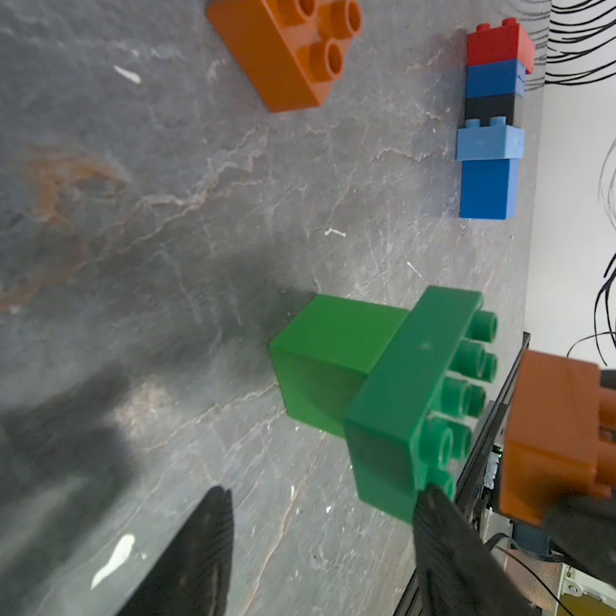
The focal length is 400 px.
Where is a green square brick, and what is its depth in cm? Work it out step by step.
Position in the image: (328, 350)
Edge pixels: (291, 417), (354, 300)
Span in pixels = sqrt((354 - 291)^2 + (417 - 300)^2) = 133 px
Physical span ≈ 4.5 cm
Distance from the camera = focal length * physical span / span in pixels = 400 * 4.5 / 133 = 13.5 cm
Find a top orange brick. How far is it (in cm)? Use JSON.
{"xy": [284, 14], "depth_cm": 9.7}
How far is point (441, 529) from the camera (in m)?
0.08
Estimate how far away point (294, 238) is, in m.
0.14
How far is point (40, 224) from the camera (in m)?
0.08
